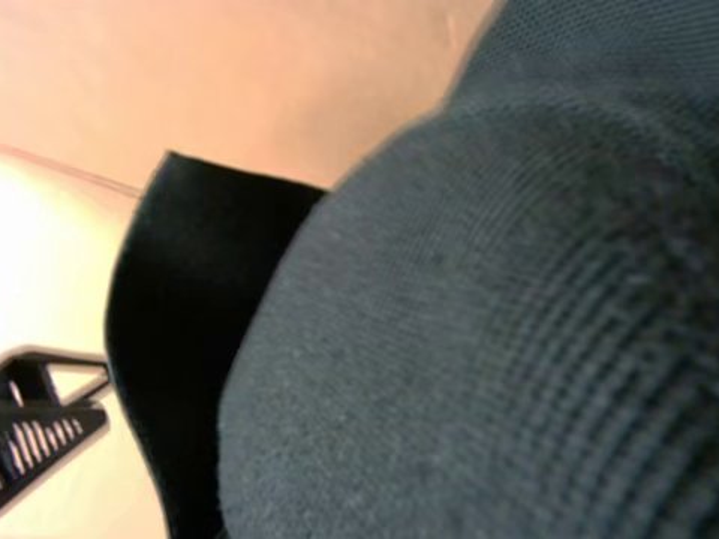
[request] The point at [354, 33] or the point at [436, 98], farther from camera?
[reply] Probably the point at [436, 98].
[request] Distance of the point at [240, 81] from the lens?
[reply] Estimated at 45.0 cm.
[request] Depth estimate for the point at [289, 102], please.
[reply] 47.6 cm, roughly.
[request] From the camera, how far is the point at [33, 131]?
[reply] I'd say 66.9 cm.
